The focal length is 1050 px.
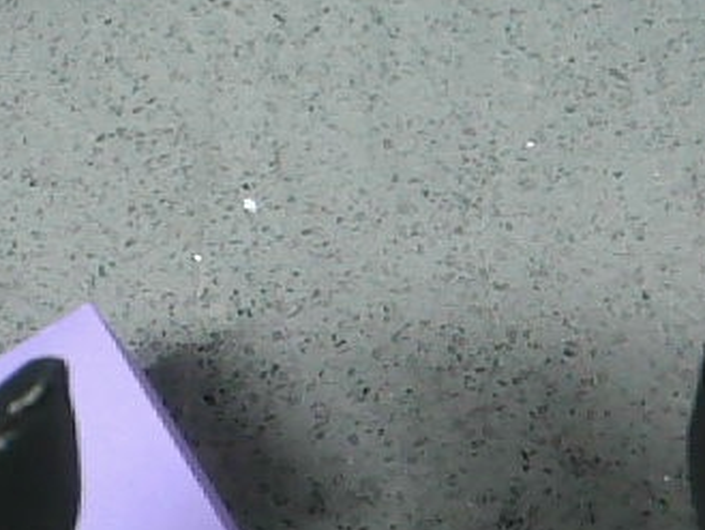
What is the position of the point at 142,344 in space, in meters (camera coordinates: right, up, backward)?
(-0.056, -0.021, -0.290)

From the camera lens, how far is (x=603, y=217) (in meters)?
0.301

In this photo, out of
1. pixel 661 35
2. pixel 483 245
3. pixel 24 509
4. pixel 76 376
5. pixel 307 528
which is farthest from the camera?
pixel 661 35

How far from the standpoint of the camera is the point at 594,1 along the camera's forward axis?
1.065 feet

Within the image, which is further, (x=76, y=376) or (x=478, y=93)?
(x=478, y=93)

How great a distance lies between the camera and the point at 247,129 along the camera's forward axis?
0.310 metres

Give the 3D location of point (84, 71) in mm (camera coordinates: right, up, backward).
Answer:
(-81, 58, -317)

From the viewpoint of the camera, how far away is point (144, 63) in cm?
31.8

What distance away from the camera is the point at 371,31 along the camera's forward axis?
1.054 feet

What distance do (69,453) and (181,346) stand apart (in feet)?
0.598

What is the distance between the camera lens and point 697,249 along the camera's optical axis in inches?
11.73

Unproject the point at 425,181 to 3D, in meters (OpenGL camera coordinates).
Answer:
(0.021, 0.024, -0.305)

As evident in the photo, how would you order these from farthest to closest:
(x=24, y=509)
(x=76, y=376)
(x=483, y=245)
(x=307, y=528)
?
1. (x=483, y=245)
2. (x=307, y=528)
3. (x=76, y=376)
4. (x=24, y=509)

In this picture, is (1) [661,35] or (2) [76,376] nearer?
(2) [76,376]

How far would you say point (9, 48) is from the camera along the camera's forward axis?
0.319 m

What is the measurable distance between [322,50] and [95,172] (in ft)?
0.251

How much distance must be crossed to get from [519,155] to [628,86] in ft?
0.137

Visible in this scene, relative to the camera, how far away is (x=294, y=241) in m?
0.299

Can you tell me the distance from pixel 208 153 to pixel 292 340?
6.1 centimetres

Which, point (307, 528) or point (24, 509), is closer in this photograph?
point (24, 509)

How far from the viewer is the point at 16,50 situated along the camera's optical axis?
0.319 m

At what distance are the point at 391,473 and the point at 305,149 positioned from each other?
0.094 m

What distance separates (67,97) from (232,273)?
0.075 m
